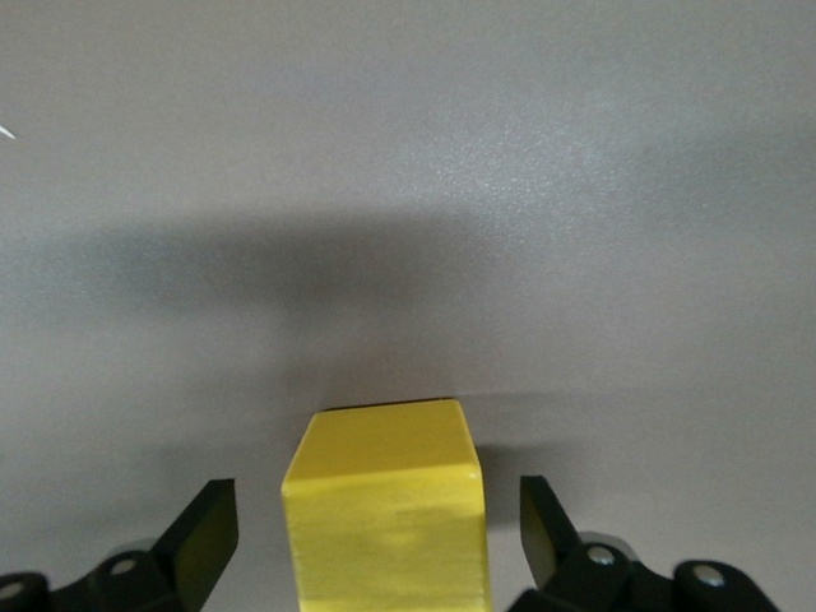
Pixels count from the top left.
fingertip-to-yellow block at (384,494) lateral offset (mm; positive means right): 4
